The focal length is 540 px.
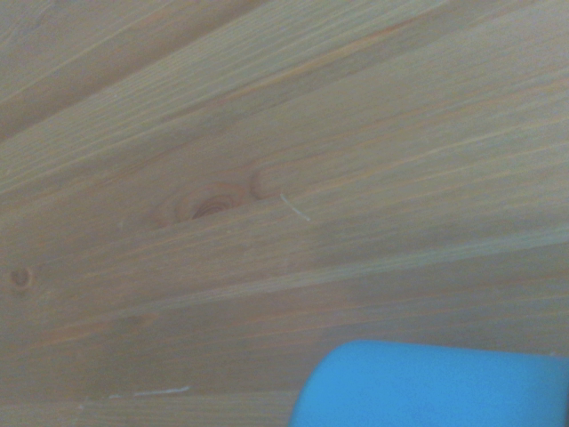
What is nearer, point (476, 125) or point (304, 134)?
point (476, 125)

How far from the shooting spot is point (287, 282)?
25.5 cm

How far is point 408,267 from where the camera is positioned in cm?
22.3

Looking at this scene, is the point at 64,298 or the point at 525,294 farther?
the point at 64,298

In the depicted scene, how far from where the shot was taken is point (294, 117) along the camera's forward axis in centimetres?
26.6

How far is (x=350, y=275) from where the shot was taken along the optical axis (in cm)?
23.7

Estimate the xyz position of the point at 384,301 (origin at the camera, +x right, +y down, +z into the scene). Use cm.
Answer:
(4.3, 3.4, 22.6)

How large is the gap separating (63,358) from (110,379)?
0.154 ft

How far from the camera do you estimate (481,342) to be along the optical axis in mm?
202

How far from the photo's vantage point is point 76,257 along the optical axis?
0.347 meters

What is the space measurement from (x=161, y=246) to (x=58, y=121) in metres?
0.143

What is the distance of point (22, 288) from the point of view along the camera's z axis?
1.234 feet

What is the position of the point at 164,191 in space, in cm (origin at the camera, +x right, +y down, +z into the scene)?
(-6.7, -1.6, 31.1)

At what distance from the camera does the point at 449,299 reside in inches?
8.33

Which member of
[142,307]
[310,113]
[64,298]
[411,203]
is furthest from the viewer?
[64,298]

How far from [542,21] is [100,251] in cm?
26.6

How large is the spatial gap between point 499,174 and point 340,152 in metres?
0.071

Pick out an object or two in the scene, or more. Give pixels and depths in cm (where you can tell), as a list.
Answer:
- mug [436, 385]
- knot [212, 203]: 28.9 cm
